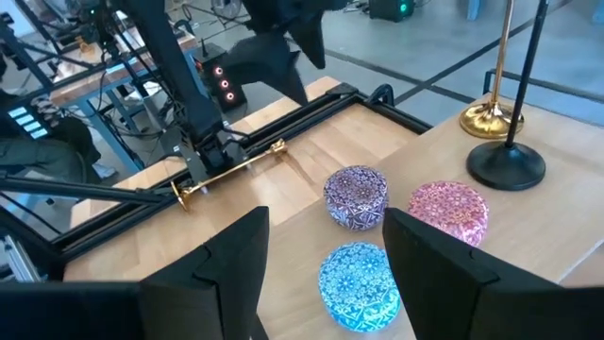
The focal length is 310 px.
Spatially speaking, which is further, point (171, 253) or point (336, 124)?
point (336, 124)

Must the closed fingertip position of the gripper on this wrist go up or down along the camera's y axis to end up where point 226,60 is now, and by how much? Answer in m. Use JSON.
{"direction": "up", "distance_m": 0.117}

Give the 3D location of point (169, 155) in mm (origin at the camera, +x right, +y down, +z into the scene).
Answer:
(-339, -33, 789)

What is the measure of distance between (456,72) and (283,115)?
2065 millimetres

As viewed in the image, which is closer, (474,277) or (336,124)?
(474,277)

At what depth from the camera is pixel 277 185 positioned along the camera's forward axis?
1.989 feet

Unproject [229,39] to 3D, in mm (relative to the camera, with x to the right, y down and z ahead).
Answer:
(-947, -1719, 4075)

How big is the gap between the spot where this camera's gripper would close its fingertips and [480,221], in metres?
0.18

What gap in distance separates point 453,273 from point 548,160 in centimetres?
32.8

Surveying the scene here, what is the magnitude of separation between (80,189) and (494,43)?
9.678 feet

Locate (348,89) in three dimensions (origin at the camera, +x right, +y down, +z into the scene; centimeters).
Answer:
(12.1, -19.8, 77.0)

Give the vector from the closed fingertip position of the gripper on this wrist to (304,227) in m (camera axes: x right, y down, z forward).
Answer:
(-0.007, 0.044, 0.215)

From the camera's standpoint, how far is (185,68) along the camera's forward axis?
525 mm

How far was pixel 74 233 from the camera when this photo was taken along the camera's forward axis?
0.62m

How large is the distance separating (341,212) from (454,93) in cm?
216.8

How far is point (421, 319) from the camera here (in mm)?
81

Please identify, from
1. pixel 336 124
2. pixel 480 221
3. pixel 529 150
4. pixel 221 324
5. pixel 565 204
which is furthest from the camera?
pixel 336 124

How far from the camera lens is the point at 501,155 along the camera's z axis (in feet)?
0.99

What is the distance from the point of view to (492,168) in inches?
11.88

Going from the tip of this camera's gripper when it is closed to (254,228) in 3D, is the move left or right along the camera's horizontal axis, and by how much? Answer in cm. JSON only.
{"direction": "left", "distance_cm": 2.4}

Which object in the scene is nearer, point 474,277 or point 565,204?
point 474,277

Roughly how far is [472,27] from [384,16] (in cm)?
98.6

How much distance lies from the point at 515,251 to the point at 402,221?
221 mm

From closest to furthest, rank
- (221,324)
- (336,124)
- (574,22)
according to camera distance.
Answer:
(221,324) → (336,124) → (574,22)

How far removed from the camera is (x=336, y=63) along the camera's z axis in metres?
2.93

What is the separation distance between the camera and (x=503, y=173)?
0.967 feet

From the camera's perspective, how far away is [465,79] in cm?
220.4
